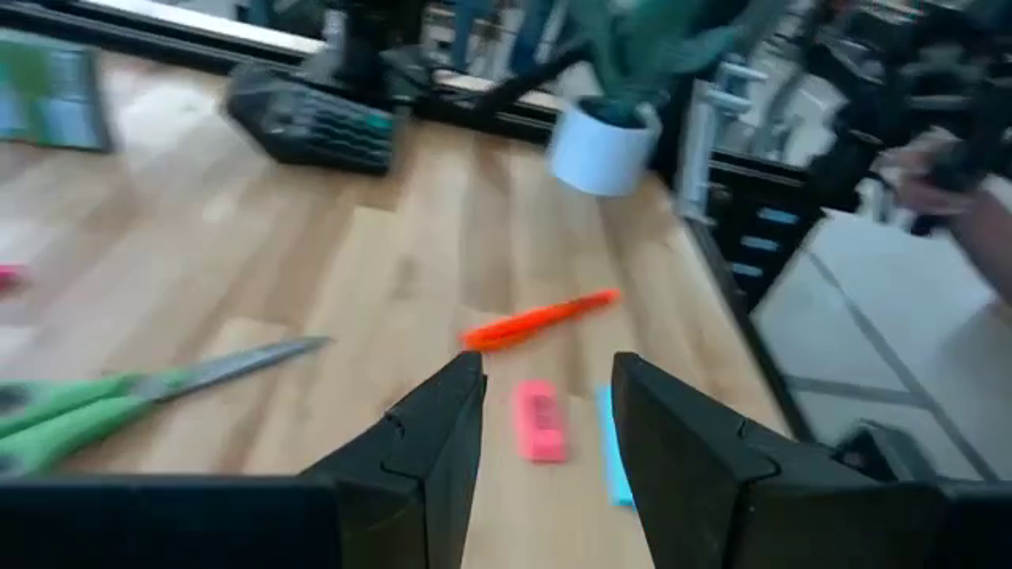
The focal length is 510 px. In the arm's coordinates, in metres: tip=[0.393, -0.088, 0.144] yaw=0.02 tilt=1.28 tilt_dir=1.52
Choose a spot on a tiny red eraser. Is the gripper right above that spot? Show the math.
Tiny red eraser: at (538, 422)
Spot straight below the gripper: below the image
Offset right in the image ≈ 0.040 m
Offset up in the image ≈ 0.114 m
Image right, in the arm's axes = (cos(yaw), sin(yaw)) = (cos(0.02), sin(0.02)) = (1.000, 0.020)
Image up, in the arm's axes = (-sin(yaw), cos(yaw)) = (-0.020, 1.000)
Move = offset right × image right + offset up × image up = 0.040 × (1.000, 0.020) + 0.114 × (-0.020, 1.000) = (0.038, 0.115) m
Target = tip + move = (0.393, -0.088) + (0.038, 0.115) = (0.431, 0.027) m
Length of the move = √(0.038² + 0.115²) = 0.121 m
Lined up (within 0.02 m)? 0.121 ≥ 0.02, so no
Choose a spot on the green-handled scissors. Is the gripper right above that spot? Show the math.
Green-handled scissors: at (128, 397)
Spot straight below the gripper: below the image
Offset right in the image ≈ -0.166 m
Offset up in the image ≈ 0.088 m
Image right, in the arm's axes = (cos(yaw), sin(yaw)) = (cos(0.02), sin(0.02)) = (1.000, 0.020)
Image up, in the arm's axes = (-sin(yaw), cos(yaw)) = (-0.020, 1.000)
Move = offset right × image right + offset up × image up = -0.166 × (1.000, 0.020) + 0.088 × (-0.020, 1.000) = (-0.168, 0.085) m
Target = tip + move = (0.393, -0.088) + (-0.168, 0.085) = (0.225, -0.003) m
Length of the move = √((-0.168)² + 0.085²) = 0.188 m
Lined up (within 0.02 m)? 0.188 ≥ 0.02, so no
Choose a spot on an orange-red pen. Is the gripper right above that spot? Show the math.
Orange-red pen: at (538, 321)
Spot straight below the gripper: below the image
Offset right in the image ≈ 0.042 m
Offset up in the image ≈ 0.193 m
Image right, in the arm's axes = (cos(yaw), sin(yaw)) = (cos(0.02), sin(0.02)) = (1.000, 0.020)
Image up, in the arm's axes = (-sin(yaw), cos(yaw)) = (-0.020, 1.000)
Move = offset right × image right + offset up × image up = 0.042 × (1.000, 0.020) + 0.193 × (-0.020, 1.000) = (0.038, 0.194) m
Target = tip + move = (0.393, -0.088) + (0.038, 0.194) = (0.431, 0.106) m
Length of the move = √(0.038² + 0.194²) = 0.198 m
Lined up (within 0.02 m)? 0.198 ≥ 0.02, so no
